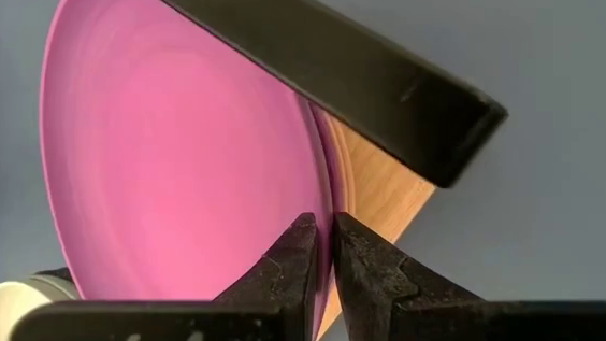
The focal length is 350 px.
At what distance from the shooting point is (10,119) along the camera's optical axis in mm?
417

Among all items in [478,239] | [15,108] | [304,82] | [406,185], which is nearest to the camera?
[304,82]

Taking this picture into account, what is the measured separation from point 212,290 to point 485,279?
0.152 meters

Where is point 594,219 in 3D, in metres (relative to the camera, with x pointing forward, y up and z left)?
(0.173, -0.025, -0.145)

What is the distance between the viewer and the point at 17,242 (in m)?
0.432

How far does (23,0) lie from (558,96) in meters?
0.516

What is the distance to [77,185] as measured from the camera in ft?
0.668

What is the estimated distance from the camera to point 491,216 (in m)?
0.195

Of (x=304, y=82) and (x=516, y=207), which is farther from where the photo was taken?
(x=516, y=207)

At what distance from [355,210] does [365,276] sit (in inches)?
4.08

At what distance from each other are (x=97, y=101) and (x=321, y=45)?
0.177 meters

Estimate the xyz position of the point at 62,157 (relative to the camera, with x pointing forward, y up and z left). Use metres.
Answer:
(0.200, 0.008, 0.141)

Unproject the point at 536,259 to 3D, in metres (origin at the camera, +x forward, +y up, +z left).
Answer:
(0.186, -0.048, -0.125)

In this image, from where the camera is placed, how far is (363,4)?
22.1 cm

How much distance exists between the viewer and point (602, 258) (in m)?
0.173

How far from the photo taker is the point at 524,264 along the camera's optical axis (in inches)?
7.43

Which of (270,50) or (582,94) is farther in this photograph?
(582,94)

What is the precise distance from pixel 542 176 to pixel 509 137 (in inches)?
1.02

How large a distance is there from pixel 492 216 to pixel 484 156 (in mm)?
34

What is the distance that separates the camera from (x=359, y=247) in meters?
0.081

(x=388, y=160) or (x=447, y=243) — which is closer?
(x=388, y=160)

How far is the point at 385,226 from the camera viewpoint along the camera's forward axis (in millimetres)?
174

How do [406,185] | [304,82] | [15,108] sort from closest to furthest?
[304,82]
[406,185]
[15,108]
